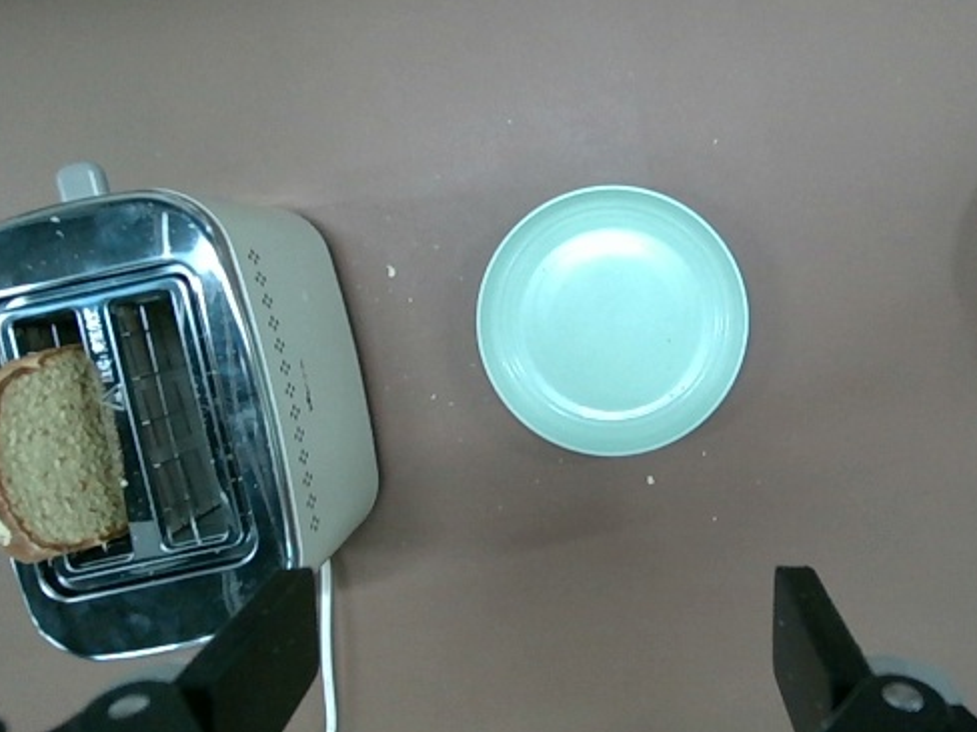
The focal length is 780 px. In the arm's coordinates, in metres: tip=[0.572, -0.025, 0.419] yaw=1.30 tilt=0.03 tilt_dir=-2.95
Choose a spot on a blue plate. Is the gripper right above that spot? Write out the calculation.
Blue plate: at (611, 321)
Spot straight below the gripper: (591, 339)
Gap right in the picture ≈ 0.015 m
Gap up in the picture ≈ 0.013 m
Picture right, in the arm's axes = (cos(yaw), sin(yaw)) = (cos(1.30), sin(1.30)) = (0.267, 0.964)
Picture up, in the arm's axes = (-sin(yaw), cos(yaw)) = (-0.964, 0.267)
Move = gap right × picture right + gap up × picture up = 0.015 × (0.267, 0.964) + 0.013 × (-0.964, 0.267) = (-0.009, 0.018) m
Goal = tip + move = (0.572, -0.025) + (-0.009, 0.018) = (0.563, -0.007) m
Length of the move = √((-0.009)² + 0.018²) = 0.02012 m
Lined up (within 0.02 m)? 0.02012 ≥ 0.02, so no
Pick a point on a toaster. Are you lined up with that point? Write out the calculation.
Toaster: at (205, 311)
Spot straight below the gripper: (591, 339)
Gap right in the picture ≈ -0.199 m
Gap up in the picture ≈ 0.040 m
Picture right, in the arm's axes = (cos(yaw), sin(yaw)) = (cos(1.30), sin(1.30)) = (0.267, 0.964)
Picture up, in the arm's axes = (-sin(yaw), cos(yaw)) = (-0.964, 0.267)
Move = gap right × picture right + gap up × picture up = -0.199 × (0.267, 0.964) + 0.040 × (-0.964, 0.267) = (-0.092, -0.181) m
Goal = tip + move = (0.572, -0.025) + (-0.092, -0.181) = (0.480, -0.206) m
Length of the move = √((-0.092)² + (-0.181)²) = 0.203 m
Lined up (within 0.02 m)? 0.203 ≥ 0.02, so no
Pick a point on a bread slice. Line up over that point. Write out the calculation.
Bread slice: at (37, 441)
Spot straight below the gripper: (591, 339)
Gap right in the picture ≈ -0.276 m
Gap up in the picture ≈ -0.023 m
Picture right, in the arm's axes = (cos(yaw), sin(yaw)) = (cos(1.30), sin(1.30)) = (0.267, 0.964)
Picture up, in the arm's axes = (-sin(yaw), cos(yaw)) = (-0.964, 0.267)
Move = gap right × picture right + gap up × picture up = -0.276 × (0.267, 0.964) + (-0.023) × (-0.964, 0.267) = (-0.052, -0.272) m
Goal = tip + move = (0.572, -0.025) + (-0.052, -0.272) = (0.520, -0.297) m
Length of the move = √((-0.052)² + (-0.272)²) = 0.277 m
Already lined up (within 0.02 m)? 0.277 ≥ 0.02, so no
